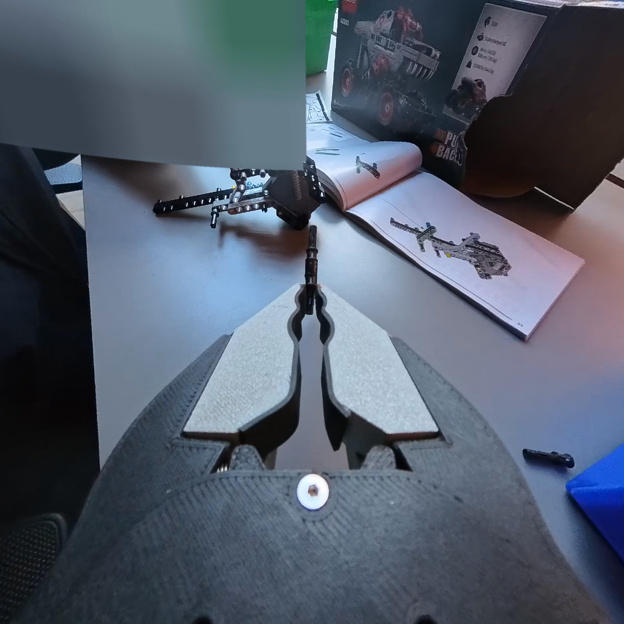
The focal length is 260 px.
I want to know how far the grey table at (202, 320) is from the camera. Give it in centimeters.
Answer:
20.0 cm
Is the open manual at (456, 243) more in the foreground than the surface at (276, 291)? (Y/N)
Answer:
N
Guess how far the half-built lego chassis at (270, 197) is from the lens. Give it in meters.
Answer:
0.237 m
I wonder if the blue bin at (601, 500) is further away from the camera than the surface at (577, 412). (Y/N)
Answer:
N
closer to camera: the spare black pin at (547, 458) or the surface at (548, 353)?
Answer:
the spare black pin at (547, 458)
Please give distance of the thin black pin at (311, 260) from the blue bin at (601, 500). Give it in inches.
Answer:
6.6 in
